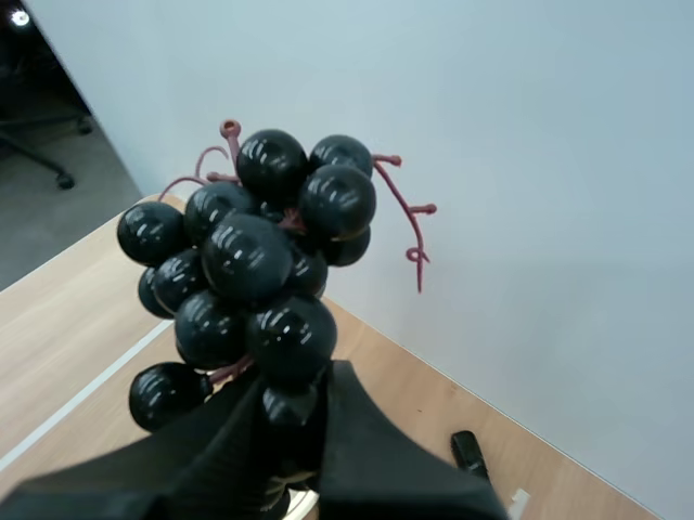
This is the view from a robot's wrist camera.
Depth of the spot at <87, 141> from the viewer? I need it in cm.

174.4 cm

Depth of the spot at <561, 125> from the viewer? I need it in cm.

22.5 cm

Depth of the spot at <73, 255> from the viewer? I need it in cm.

56.8 cm

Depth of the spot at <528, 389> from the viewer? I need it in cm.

42.6 cm

